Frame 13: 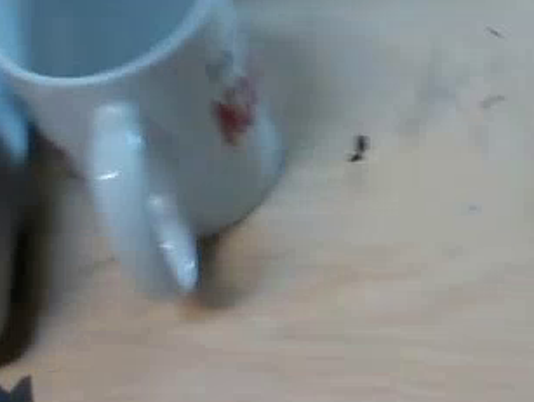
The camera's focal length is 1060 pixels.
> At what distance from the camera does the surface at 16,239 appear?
It's 425 millimetres away.
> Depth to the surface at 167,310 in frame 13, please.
It's about 389 millimetres away.
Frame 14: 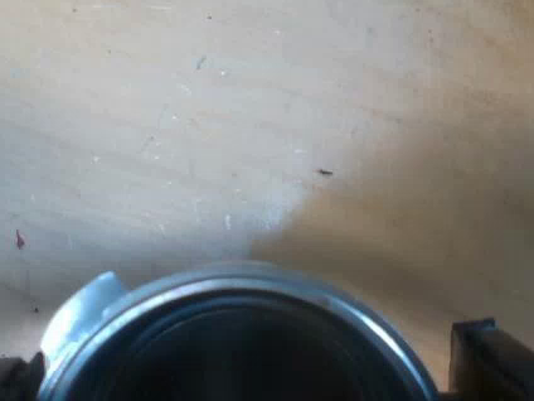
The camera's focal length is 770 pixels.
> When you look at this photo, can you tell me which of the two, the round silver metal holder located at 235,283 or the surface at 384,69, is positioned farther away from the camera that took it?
The surface at 384,69, by depth.
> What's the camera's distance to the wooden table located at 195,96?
The depth is 240 millimetres.
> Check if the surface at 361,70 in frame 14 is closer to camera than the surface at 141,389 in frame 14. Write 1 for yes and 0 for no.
0
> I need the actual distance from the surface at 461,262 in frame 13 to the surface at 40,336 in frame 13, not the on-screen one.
roughly 156 millimetres
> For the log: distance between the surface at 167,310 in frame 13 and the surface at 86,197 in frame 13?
Around 68 millimetres.
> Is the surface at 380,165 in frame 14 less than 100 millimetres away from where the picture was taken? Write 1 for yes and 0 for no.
0
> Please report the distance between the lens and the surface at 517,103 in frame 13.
Approximately 409 millimetres.
